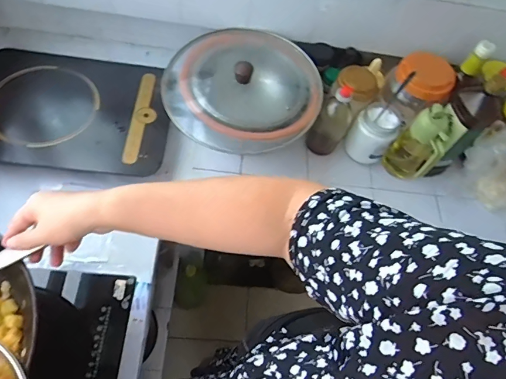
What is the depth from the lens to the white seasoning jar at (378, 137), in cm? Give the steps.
Edge pixels: (393, 106), (353, 160)
Physical size across the view ~ 14.7 cm
Size in the image = sqrt((393 - 353)**2 + (160 - 106)**2) = 67 px
Focal length ~ 390 px
Distance = focal length * physical size / size in the image = 390 * 14.7 / 67 = 85.6 cm
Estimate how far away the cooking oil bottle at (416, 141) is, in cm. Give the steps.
Edge pixels: (446, 109), (388, 173)
Physical size across the view ~ 18.4 cm
Size in the image = sqrt((446 - 388)**2 + (173 - 109)**2) = 86 px
Distance = focal length * physical size / size in the image = 390 * 18.4 / 86 = 83.4 cm
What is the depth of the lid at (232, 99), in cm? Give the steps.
Edge pixels: (160, 91), (323, 91)
Physical size across the view ~ 33.0 cm
Size in the image = 323 - 160 = 163 px
Distance = focal length * physical size / size in the image = 390 * 33.0 / 163 = 79.0 cm
